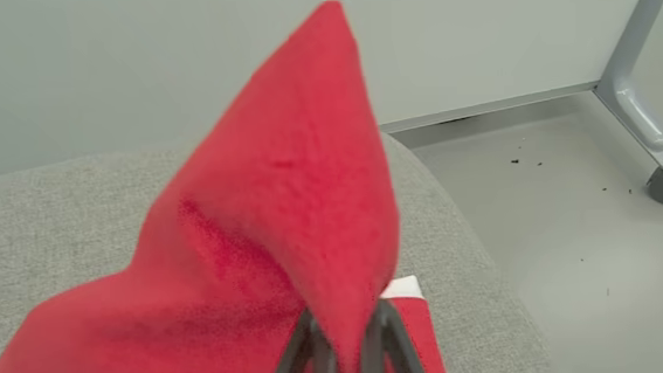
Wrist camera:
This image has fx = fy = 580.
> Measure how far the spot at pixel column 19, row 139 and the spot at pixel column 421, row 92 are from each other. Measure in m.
Approximately 0.474 meters.
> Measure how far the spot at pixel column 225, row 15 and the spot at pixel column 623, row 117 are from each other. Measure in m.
Approximately 0.654 meters.
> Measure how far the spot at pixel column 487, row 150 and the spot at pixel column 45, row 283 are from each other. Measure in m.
Approximately 0.776 meters.
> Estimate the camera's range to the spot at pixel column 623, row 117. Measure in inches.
Approximately 36.1 inches.
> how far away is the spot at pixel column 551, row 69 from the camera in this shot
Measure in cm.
Approximately 82.9 centimeters.
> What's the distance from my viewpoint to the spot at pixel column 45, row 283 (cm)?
Approximately 29.0 centimeters.
